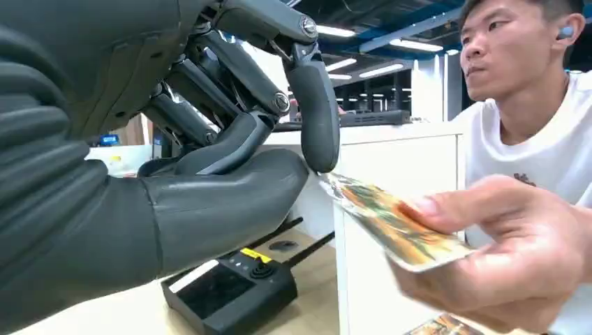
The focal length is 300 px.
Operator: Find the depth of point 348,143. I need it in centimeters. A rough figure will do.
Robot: 28 cm
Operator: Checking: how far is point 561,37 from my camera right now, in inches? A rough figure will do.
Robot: 17 in
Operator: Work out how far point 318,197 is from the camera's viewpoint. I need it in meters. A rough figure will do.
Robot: 0.59 m
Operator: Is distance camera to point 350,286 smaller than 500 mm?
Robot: yep
